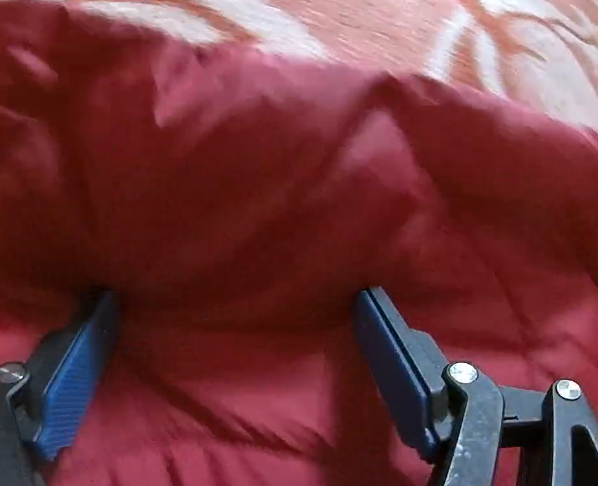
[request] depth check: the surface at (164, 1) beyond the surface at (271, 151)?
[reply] Yes.
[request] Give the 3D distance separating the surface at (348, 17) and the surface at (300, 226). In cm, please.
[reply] ~22.2 cm.
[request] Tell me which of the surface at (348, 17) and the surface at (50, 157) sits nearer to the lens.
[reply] The surface at (50, 157).
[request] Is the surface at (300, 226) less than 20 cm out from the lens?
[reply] Yes.
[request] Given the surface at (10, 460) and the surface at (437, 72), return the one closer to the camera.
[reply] The surface at (10, 460).
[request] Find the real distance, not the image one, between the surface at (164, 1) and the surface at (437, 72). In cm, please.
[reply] ~20.7 cm.
